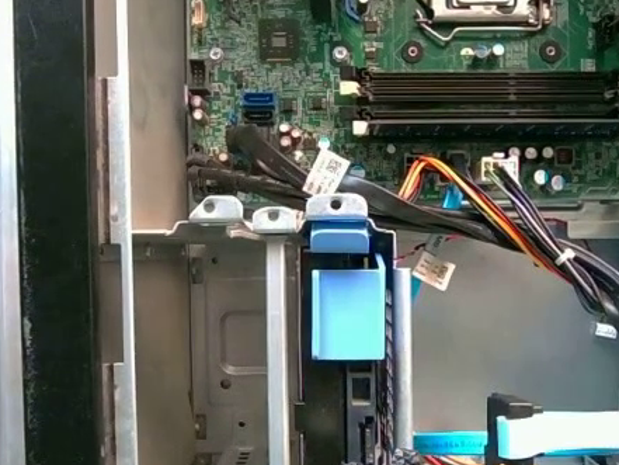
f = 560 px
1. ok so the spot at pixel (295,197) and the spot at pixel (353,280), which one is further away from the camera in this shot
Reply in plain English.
It would be the spot at pixel (295,197).
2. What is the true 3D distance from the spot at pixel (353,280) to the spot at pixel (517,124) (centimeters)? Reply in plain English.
roughly 15.8cm
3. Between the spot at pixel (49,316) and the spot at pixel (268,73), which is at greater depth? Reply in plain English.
The farther one is the spot at pixel (268,73).
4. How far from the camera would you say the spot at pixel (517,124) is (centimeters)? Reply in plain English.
Maybe 27.0cm.
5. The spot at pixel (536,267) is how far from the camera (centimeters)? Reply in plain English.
About 31.3cm.
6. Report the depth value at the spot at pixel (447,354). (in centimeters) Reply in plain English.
The spot at pixel (447,354) sits about 31.4cm away.
